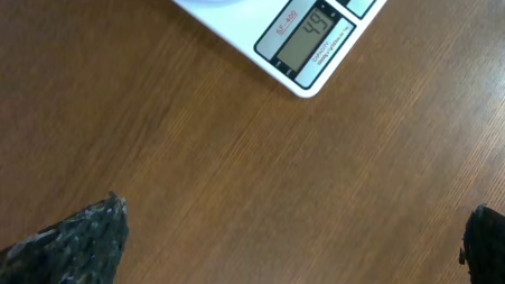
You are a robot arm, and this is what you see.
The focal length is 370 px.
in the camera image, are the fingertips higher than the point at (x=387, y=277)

Yes.

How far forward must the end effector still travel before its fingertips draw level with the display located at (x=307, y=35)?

8.4 inches.

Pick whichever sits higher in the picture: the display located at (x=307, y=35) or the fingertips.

The display located at (x=307, y=35).

